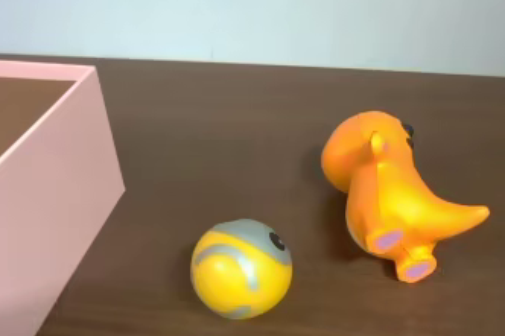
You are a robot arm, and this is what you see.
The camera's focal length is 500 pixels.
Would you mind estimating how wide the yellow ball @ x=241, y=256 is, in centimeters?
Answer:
5.8 cm
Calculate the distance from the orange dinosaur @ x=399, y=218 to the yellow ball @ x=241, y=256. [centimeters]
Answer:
10.1 cm
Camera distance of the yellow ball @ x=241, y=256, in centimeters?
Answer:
27.9 cm
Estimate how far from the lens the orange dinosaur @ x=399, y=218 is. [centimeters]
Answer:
30.7 cm
